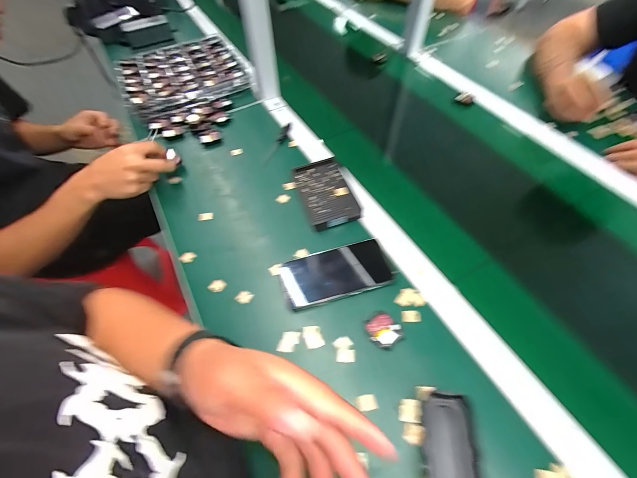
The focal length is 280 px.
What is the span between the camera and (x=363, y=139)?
0.797 m

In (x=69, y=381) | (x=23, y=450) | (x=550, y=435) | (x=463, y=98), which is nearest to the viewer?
(x=23, y=450)

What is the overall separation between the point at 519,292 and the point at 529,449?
279 mm

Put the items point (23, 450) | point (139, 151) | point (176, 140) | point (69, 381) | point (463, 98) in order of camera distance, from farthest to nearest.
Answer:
point (463, 98)
point (176, 140)
point (139, 151)
point (69, 381)
point (23, 450)

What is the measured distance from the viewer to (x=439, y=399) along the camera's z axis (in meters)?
0.328

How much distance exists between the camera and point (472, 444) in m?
0.301

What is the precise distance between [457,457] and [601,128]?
74.2cm

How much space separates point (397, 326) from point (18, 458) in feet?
1.145

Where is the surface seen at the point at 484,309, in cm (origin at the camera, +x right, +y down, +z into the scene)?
(32.8, 14.0, 55.0)

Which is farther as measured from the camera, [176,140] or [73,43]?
[73,43]

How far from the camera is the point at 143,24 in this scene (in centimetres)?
82.6

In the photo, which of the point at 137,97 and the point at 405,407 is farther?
the point at 137,97

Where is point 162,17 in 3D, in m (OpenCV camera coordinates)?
(-0.475, -0.672, 0.845)

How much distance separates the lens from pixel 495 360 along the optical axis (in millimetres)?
370

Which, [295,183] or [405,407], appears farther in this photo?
[295,183]

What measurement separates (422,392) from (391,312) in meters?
0.103

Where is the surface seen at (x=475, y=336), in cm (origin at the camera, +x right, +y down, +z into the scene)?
(22.0, 13.6, 38.8)

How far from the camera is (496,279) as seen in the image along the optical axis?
524mm

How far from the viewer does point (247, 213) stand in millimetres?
499

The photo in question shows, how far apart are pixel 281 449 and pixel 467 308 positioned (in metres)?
0.319

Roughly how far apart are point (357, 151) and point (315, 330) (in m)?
0.590

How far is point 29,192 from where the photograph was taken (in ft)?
1.802

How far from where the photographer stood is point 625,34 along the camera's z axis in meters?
0.694
